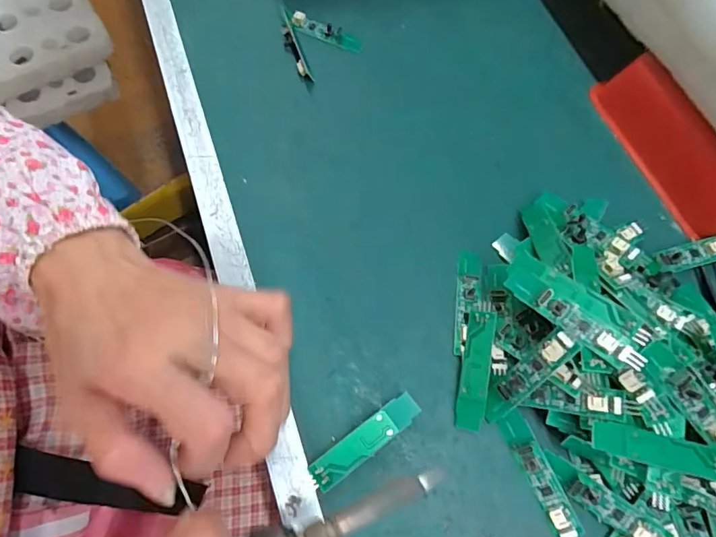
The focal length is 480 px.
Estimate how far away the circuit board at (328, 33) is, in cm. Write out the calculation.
Opposite edges: (290, 17), (359, 46)
Actual span ~ 5.5 cm
Span in pixels = sqrt((359 - 290)**2 + (46 - 17)**2) = 75 px
Distance = focal length * actual span / span in pixels = 480 * 5.5 / 75 = 35.2 cm
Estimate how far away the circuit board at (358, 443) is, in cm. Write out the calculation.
Opposite edges: (314, 482), (415, 402)
Actual span ~ 6.5 cm
Span in pixels = sqrt((415 - 314)**2 + (482 - 402)**2) = 129 px
Distance = focal length * actual span / span in pixels = 480 * 6.5 / 129 = 24.2 cm
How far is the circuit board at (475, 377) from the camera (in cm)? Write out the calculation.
Opposite edges: (483, 310), (468, 431)
Actual span ~ 6.6 cm
Span in pixels = sqrt((483 - 468)**2 + (431 - 310)**2) = 122 px
Distance = focal length * actual span / span in pixels = 480 * 6.6 / 122 = 26.0 cm
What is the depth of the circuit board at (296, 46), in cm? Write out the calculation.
Opposite edges: (284, 9), (307, 83)
Actual span ~ 5.5 cm
Span in pixels = sqrt((307 - 284)**2 + (83 - 9)**2) = 77 px
Distance = focal length * actual span / span in pixels = 480 * 5.5 / 77 = 34.3 cm
